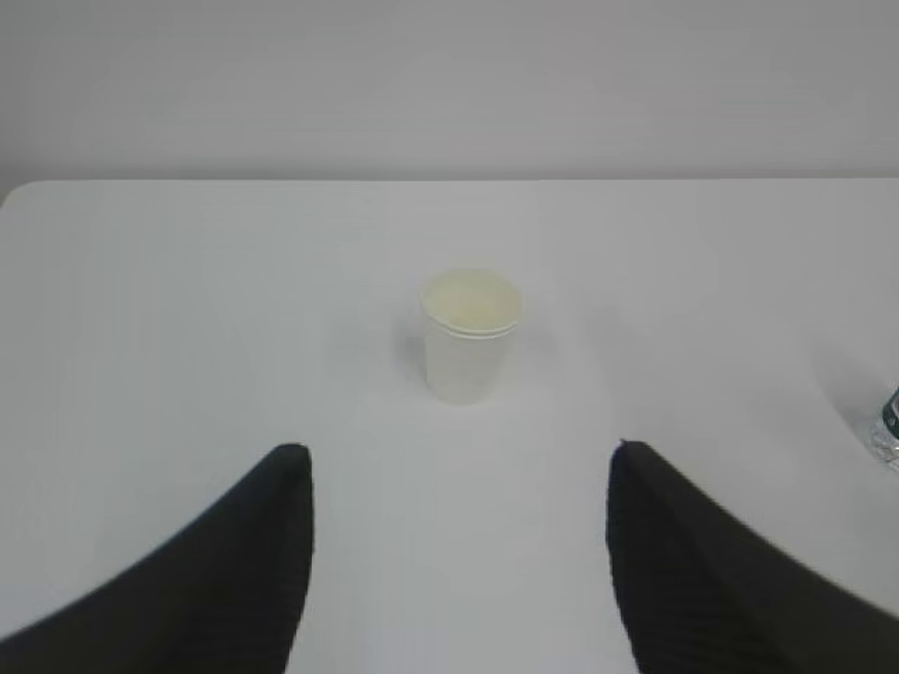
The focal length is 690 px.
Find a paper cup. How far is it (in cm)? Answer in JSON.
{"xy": [472, 308], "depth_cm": 51.4}
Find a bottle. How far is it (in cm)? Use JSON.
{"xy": [881, 443], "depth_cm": 53.5}
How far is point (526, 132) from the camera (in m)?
0.747
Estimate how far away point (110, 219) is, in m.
0.654
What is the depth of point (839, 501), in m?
0.491
